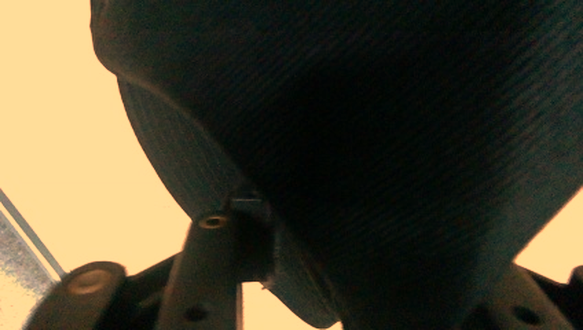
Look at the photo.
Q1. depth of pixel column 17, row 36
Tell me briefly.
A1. Depth: 17.0 cm.

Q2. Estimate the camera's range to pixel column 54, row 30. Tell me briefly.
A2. 16.9 cm, roughly.

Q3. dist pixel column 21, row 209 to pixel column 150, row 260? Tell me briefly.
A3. About 8.8 cm.

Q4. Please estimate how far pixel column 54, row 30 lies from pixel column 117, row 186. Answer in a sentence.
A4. I'd say 9.5 cm.

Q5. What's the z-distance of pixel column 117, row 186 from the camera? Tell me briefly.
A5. Around 18.8 cm.

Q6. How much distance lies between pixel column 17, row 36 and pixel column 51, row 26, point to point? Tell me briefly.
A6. ~2.1 cm

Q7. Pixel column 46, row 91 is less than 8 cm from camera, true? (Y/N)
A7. N.

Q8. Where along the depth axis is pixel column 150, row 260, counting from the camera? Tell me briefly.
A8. Close to 19.9 cm.

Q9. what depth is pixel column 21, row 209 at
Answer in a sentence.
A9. It's roughly 19.1 cm from the lens.

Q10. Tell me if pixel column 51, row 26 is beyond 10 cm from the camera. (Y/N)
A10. Y.

